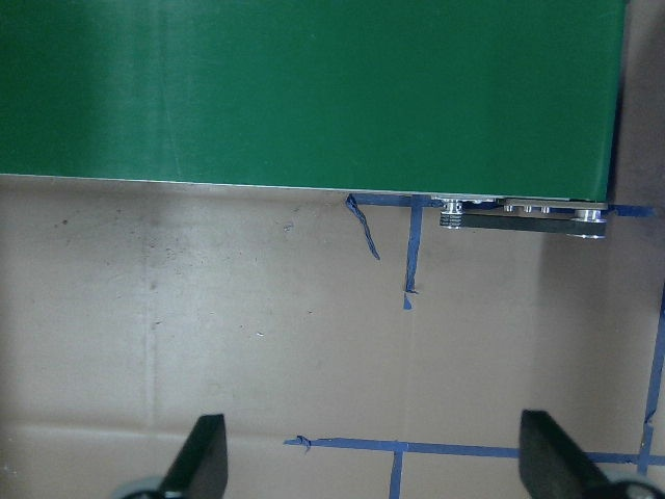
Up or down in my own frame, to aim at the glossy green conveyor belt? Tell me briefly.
Up, as the camera sees it.
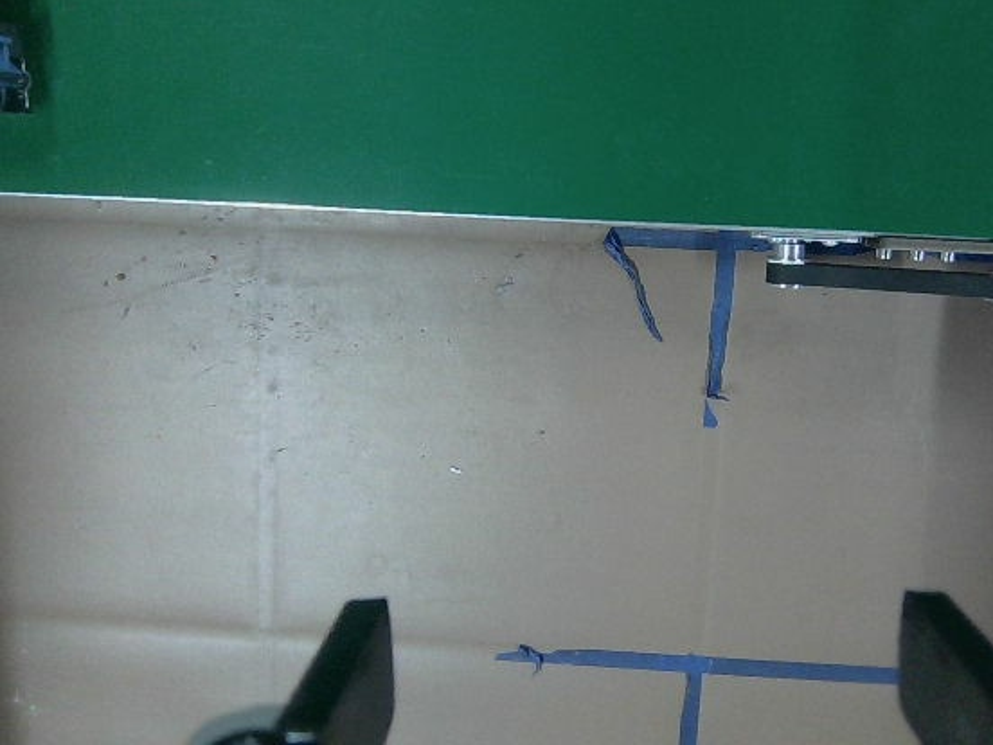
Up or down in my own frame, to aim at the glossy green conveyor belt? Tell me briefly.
Up, as the camera sees it.
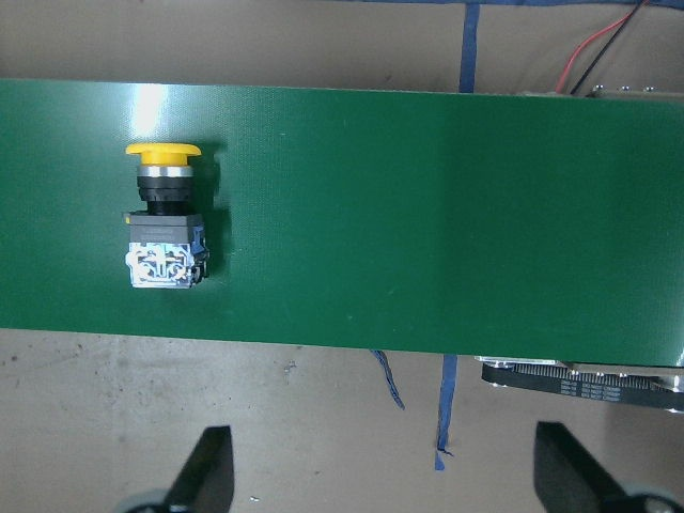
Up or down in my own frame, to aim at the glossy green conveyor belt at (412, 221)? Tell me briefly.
Up, as the camera sees it.
